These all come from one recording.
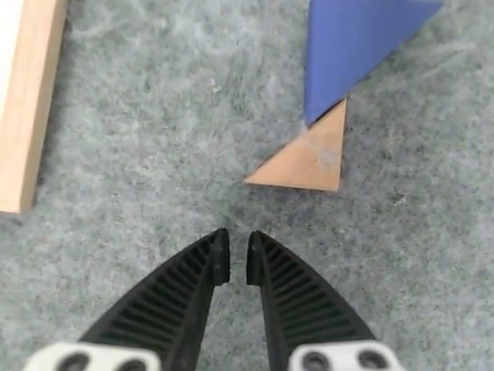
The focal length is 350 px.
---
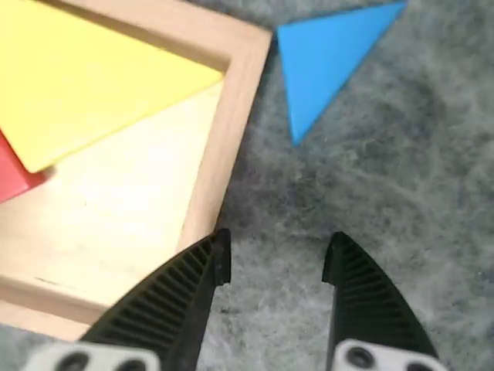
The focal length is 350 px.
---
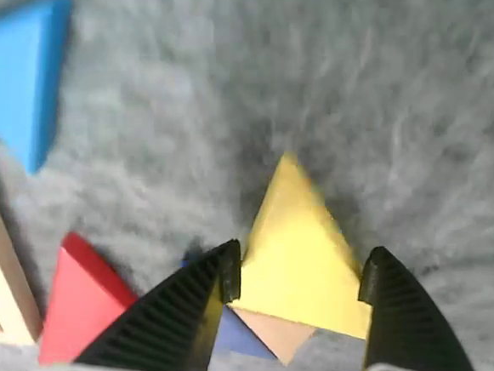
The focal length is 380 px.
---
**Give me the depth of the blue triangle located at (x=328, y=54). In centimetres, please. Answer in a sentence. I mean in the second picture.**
It's about 9.9 centimetres away.

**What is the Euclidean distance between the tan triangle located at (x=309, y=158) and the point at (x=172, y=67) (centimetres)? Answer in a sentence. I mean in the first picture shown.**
It's about 6.1 centimetres.

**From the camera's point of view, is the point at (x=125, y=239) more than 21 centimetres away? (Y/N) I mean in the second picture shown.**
N

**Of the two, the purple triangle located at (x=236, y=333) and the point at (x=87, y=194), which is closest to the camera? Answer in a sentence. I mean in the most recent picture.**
It looks like the point at (x=87, y=194) is nearer.

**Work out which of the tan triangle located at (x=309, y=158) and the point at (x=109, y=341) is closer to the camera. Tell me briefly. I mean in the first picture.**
Going with the point at (x=109, y=341).

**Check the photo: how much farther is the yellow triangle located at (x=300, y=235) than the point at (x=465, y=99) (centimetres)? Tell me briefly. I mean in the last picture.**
Just about 2.4 centimetres.

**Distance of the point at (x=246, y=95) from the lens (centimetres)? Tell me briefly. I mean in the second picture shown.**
Estimated at 10.5 centimetres.

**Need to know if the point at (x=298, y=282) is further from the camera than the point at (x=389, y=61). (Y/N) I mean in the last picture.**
Y

